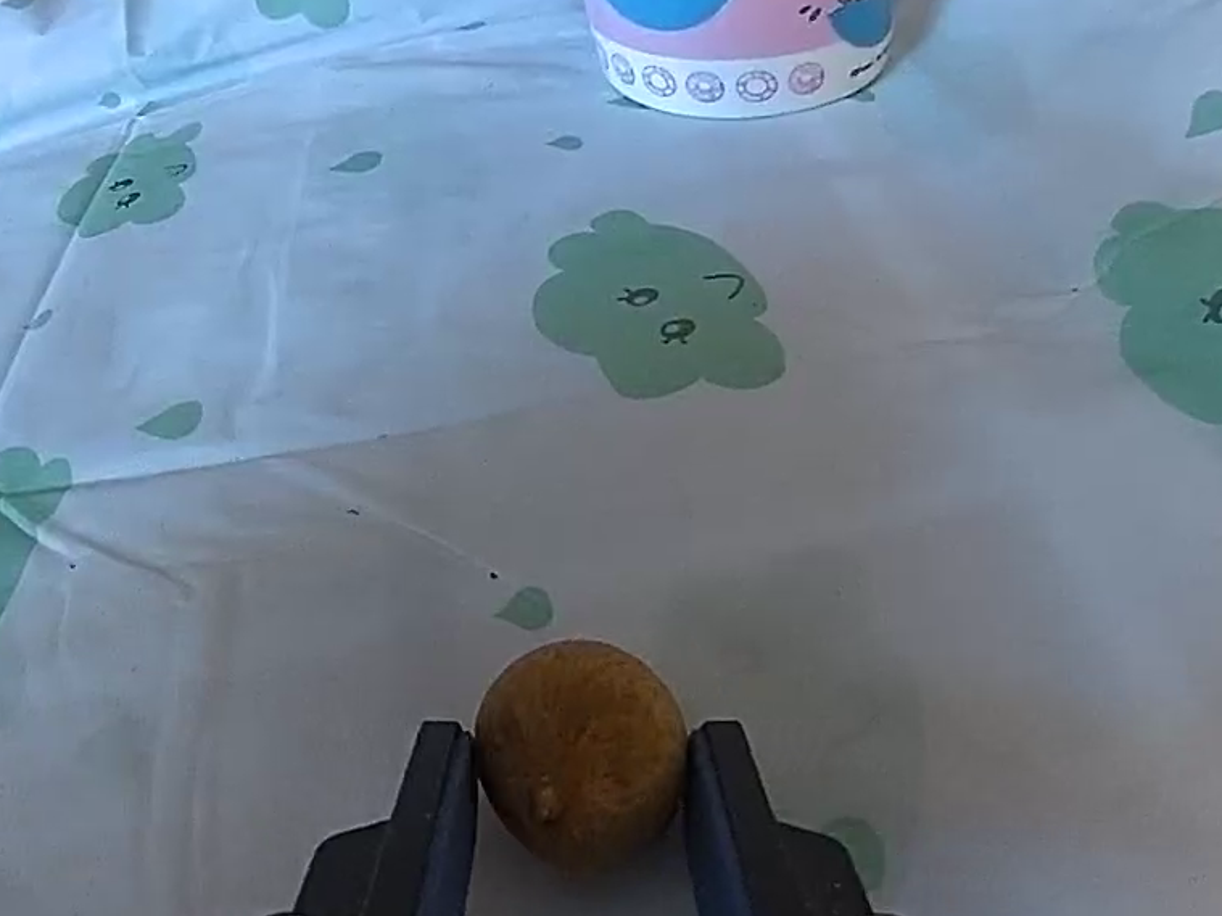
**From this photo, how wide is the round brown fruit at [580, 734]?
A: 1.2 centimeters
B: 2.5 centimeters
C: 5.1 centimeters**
B

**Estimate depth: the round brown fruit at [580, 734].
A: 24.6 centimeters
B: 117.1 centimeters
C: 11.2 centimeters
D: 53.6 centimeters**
C

